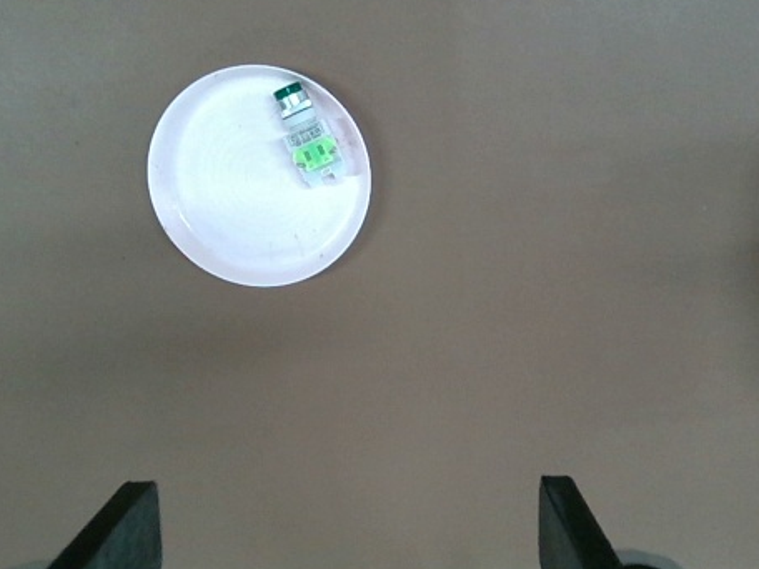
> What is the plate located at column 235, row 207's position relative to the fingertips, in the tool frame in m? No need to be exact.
0.13 to the left, 0.06 up, 0.40 forward
